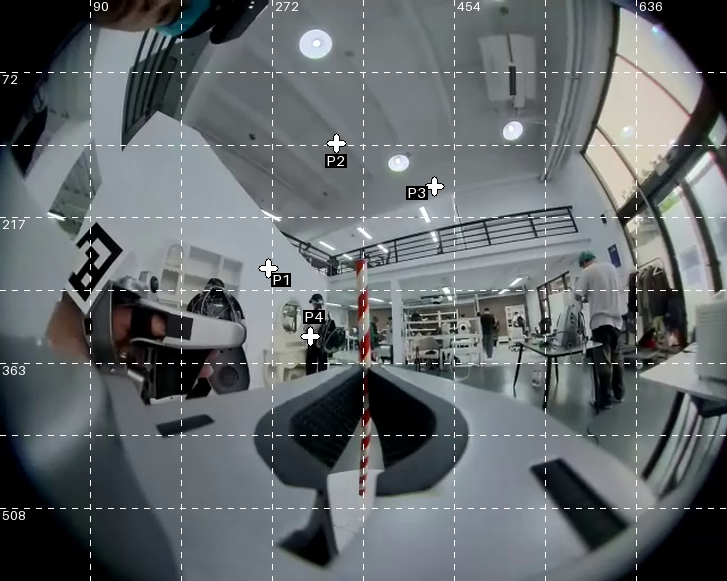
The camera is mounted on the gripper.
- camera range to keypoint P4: 2.51 m
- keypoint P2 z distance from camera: 4.41 m
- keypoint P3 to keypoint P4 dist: 5.44 m
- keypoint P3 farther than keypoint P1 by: 2.29 m
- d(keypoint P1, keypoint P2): 4.60 m
